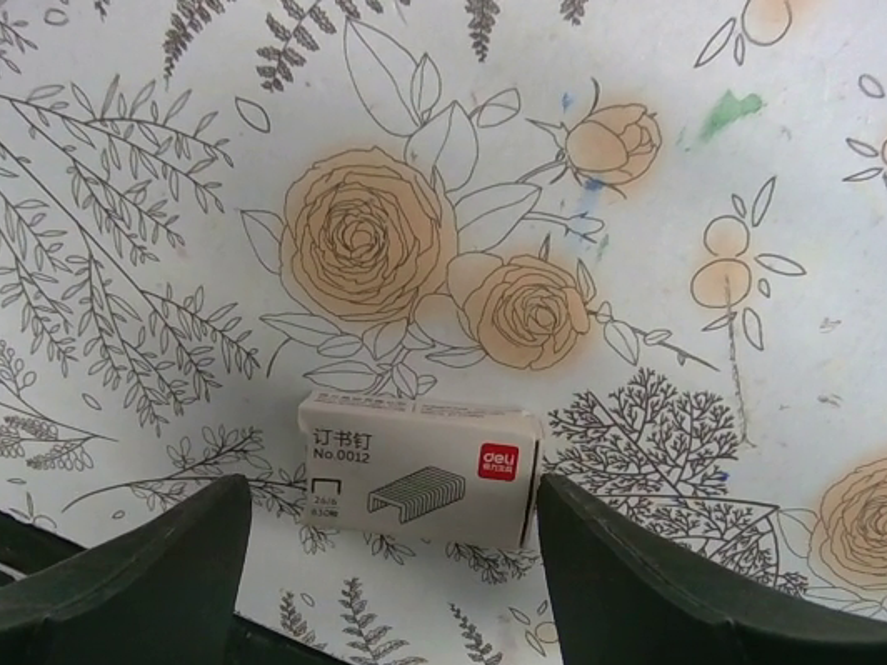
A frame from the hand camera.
Prompt: Find the depth of the red logo at (499, 462).
a: 148 mm b: 71 mm
Response: a

Prompt: is the red logo at (499, 462) on the gripper's right side
a: No b: Yes
Response: b

